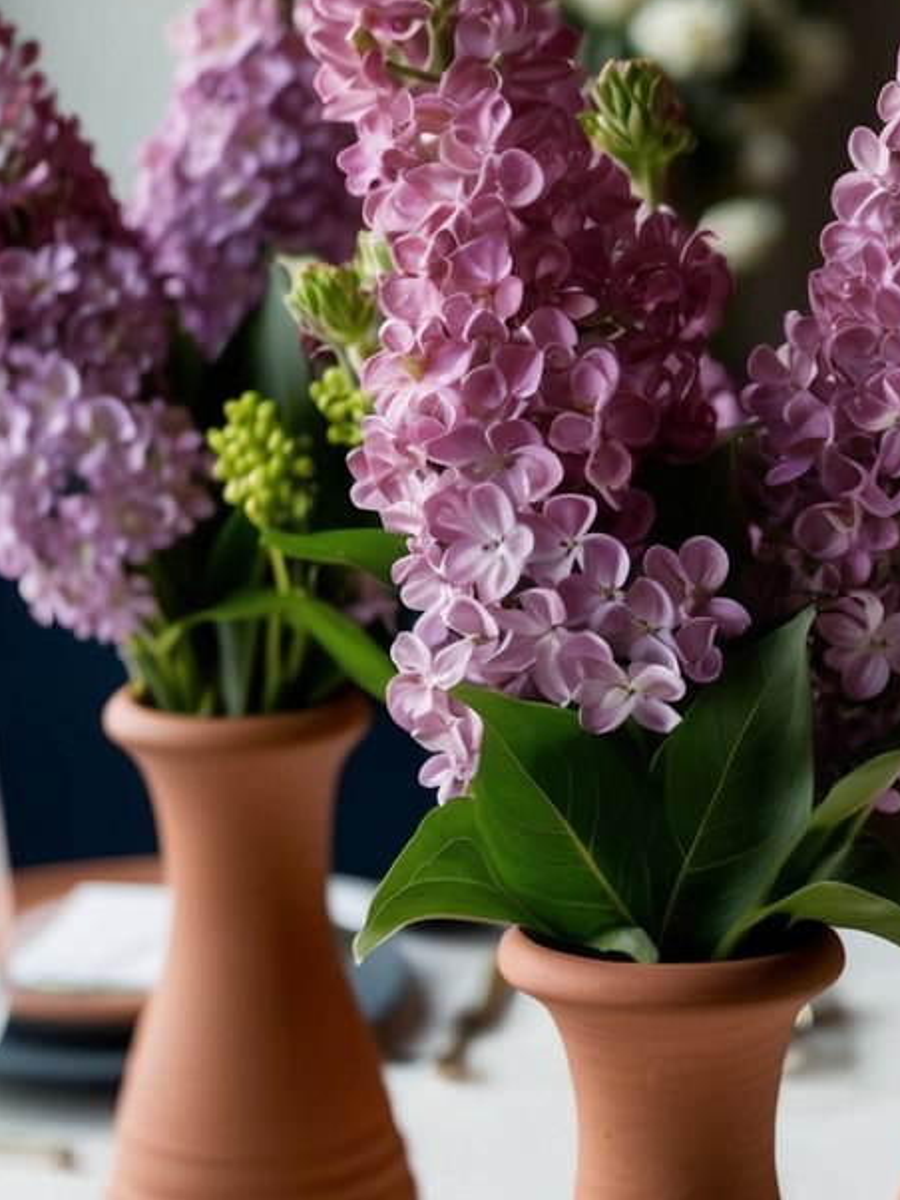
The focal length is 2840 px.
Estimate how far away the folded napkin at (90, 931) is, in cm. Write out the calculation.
Edges: (16, 940), (167, 940)
Real span ~ 8.8 cm
Span in pixels = 167 - 16 = 151 px
Depth = focal length * real span / span in pixels = 2840 * 8.8 / 151 = 165.5 cm
